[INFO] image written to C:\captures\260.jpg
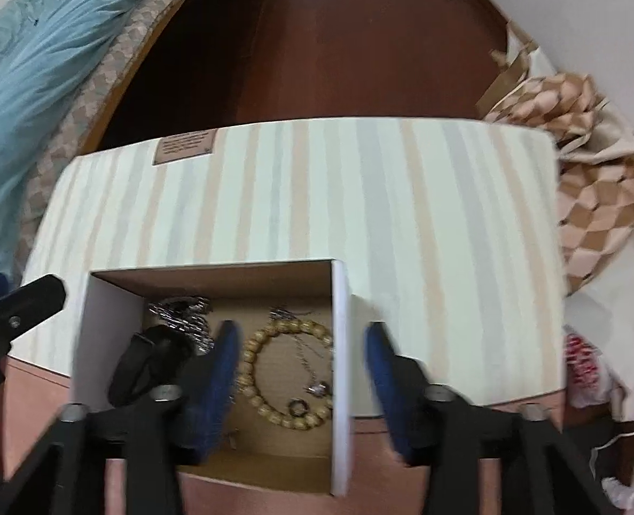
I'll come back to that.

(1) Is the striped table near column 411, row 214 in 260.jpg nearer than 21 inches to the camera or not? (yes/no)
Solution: Yes
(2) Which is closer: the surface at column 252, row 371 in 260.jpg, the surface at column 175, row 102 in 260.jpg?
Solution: The surface at column 252, row 371 in 260.jpg
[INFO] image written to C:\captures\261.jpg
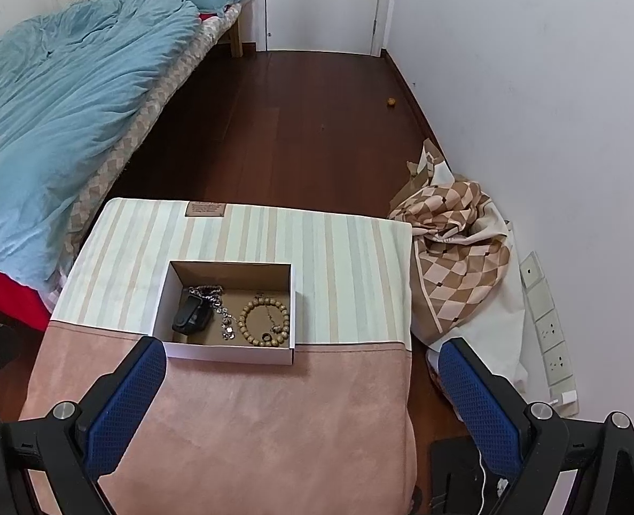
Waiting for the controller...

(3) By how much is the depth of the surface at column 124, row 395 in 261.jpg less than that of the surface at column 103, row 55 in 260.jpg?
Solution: 14.8 inches
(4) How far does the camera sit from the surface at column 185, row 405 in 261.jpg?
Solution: 15.0 inches
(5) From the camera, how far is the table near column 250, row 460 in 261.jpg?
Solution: 13.8 inches
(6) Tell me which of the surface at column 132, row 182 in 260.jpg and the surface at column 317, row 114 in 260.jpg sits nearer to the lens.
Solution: The surface at column 132, row 182 in 260.jpg
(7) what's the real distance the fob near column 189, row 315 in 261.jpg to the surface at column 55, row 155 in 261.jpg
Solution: 17.6 inches
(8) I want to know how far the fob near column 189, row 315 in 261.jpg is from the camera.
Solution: 15.8 inches
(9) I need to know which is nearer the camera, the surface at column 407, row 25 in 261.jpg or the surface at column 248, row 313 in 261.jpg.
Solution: The surface at column 248, row 313 in 261.jpg
